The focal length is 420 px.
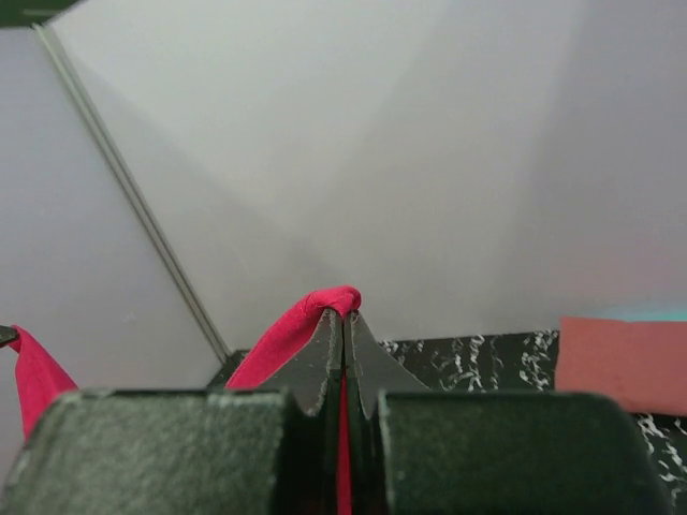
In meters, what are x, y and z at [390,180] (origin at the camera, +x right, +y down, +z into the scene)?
(0.086, -0.164, 0.850)

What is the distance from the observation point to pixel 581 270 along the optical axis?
2.680ft

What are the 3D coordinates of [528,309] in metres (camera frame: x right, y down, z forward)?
(0.387, 0.101, 0.896)

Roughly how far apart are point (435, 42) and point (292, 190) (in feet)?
1.356

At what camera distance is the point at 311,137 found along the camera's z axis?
33.72 inches

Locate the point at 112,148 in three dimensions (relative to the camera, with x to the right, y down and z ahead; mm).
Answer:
(-582, -281, 1029)

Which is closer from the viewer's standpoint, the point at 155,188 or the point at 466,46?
the point at 466,46

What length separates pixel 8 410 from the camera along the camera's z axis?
79.1 centimetres

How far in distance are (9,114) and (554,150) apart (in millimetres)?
1069

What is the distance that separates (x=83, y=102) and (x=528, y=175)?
1003mm

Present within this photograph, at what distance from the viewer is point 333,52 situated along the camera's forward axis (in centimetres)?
76.1

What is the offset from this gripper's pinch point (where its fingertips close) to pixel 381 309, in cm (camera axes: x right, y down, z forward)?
(8.4, 9.6, 87.5)

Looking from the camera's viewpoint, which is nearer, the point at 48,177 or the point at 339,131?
the point at 339,131

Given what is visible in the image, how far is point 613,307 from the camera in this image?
32.79 inches

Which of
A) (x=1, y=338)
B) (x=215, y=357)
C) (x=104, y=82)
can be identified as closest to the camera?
(x=1, y=338)

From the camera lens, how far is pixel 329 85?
0.794 m

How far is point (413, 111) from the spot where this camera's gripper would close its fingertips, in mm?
697

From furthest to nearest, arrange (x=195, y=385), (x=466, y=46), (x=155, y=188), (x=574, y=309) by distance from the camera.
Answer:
1. (x=195, y=385)
2. (x=155, y=188)
3. (x=574, y=309)
4. (x=466, y=46)

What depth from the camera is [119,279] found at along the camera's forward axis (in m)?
1.025

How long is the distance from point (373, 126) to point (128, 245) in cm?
68.9

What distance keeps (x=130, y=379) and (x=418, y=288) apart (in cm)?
72.6

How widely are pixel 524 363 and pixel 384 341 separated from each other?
0.344m

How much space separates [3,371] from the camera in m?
0.792

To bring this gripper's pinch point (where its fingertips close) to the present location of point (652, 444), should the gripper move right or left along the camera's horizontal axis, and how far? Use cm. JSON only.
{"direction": "right", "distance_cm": 45.2}

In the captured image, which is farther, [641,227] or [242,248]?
[242,248]

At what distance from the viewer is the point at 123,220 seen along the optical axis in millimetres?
1052

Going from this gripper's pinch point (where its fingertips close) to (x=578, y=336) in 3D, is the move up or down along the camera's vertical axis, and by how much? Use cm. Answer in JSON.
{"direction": "down", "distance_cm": 12.2}
